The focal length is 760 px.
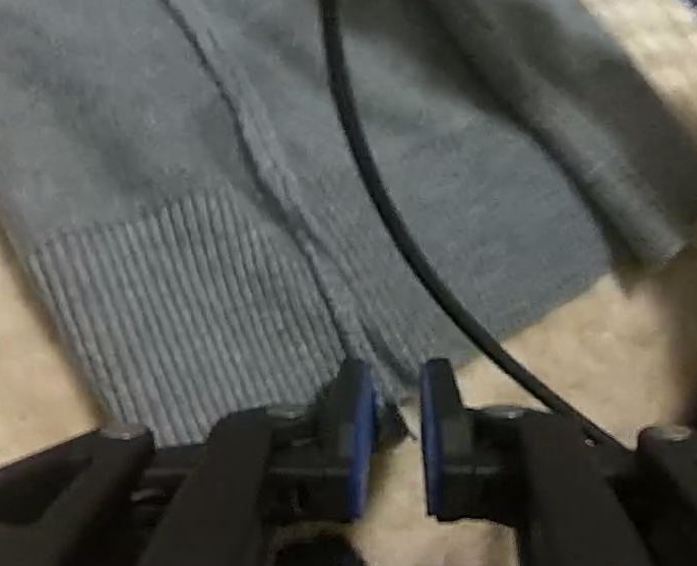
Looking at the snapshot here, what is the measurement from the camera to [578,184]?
0.245 meters

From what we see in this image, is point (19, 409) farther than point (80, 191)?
No

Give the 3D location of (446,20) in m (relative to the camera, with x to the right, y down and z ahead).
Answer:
(0.034, -0.092, 0.255)

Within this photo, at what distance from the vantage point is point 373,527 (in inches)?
6.60

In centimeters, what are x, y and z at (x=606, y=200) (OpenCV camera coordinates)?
(8.6, -2.6, 24.2)

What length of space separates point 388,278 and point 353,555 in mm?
71

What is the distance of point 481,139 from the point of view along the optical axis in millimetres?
235

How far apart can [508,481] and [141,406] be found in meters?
0.085

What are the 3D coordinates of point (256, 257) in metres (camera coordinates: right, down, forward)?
(-0.022, -0.006, 0.179)

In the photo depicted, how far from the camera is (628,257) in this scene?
0.247m

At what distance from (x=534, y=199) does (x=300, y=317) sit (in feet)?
0.314

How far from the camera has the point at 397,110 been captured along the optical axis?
0.741ft

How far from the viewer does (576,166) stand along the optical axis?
0.243 metres

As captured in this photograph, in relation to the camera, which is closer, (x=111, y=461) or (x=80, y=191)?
(x=111, y=461)

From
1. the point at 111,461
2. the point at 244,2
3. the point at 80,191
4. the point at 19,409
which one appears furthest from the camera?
the point at 244,2

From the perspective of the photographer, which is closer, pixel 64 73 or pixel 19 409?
pixel 19 409

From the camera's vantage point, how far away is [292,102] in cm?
21.0

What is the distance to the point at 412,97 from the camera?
0.231 metres

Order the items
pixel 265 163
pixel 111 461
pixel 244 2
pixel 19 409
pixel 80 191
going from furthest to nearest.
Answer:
1. pixel 244 2
2. pixel 265 163
3. pixel 80 191
4. pixel 19 409
5. pixel 111 461

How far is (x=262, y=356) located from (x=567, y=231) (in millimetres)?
114

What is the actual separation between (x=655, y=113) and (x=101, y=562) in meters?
0.272

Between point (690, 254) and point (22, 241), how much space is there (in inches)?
9.01

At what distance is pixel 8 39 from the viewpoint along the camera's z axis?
7.05 inches
